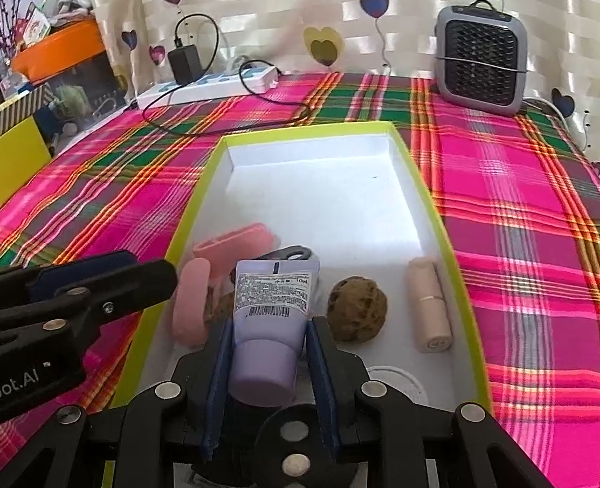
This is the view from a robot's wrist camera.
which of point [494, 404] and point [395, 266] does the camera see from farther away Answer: point [395, 266]
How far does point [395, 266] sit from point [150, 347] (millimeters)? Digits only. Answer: 143
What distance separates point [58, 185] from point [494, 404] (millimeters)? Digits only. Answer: 499
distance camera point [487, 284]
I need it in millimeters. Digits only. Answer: 175
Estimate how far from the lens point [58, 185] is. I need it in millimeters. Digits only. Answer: 355
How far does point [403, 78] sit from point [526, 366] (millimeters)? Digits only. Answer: 459
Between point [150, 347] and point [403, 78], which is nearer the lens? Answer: point [150, 347]
